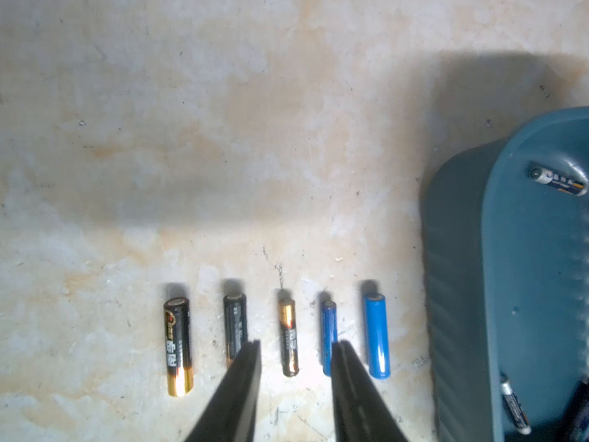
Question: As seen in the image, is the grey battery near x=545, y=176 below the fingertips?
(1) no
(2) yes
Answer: 1

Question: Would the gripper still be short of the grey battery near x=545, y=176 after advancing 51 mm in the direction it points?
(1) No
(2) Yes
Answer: 2

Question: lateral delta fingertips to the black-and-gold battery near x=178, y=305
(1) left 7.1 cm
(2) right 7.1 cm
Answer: 1

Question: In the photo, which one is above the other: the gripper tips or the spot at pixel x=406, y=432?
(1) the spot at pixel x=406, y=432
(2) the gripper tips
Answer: 2

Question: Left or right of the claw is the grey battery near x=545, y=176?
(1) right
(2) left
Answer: 1

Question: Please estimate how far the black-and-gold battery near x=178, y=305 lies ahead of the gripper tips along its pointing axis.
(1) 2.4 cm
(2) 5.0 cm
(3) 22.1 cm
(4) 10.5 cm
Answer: 2

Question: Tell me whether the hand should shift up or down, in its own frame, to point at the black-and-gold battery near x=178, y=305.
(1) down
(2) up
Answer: 1

